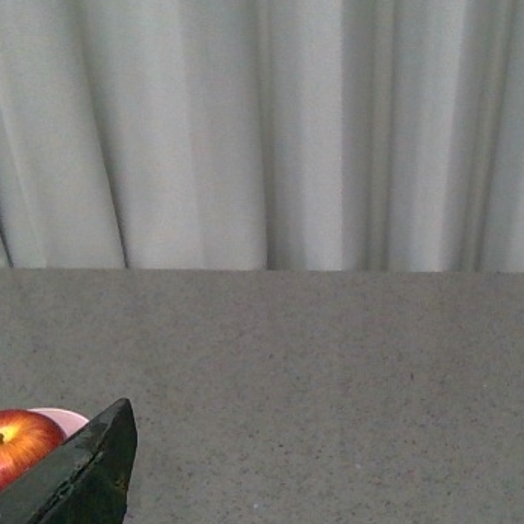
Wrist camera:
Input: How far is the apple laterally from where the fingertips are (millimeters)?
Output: left by 205
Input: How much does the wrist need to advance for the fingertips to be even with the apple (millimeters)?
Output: 195
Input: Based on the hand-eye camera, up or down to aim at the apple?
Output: down
